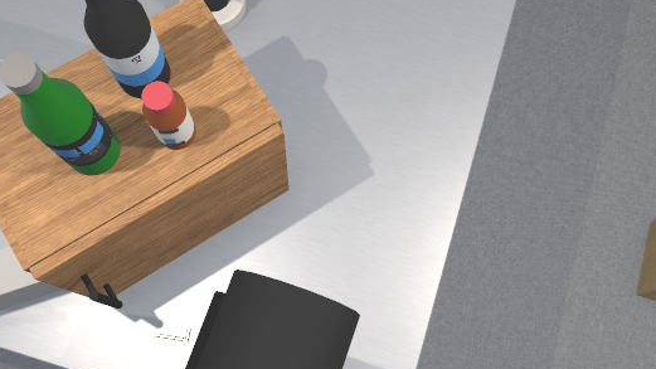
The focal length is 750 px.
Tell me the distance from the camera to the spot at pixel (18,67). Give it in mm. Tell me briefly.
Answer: Estimated at 625 millimetres.
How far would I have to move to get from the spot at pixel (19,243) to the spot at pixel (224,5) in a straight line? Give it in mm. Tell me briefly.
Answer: It comes to 515 millimetres.
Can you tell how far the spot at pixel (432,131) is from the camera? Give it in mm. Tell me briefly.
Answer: Somewhere near 1171 millimetres.
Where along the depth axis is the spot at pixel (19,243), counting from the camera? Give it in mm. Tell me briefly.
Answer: The camera is 822 millimetres from the spot at pixel (19,243).
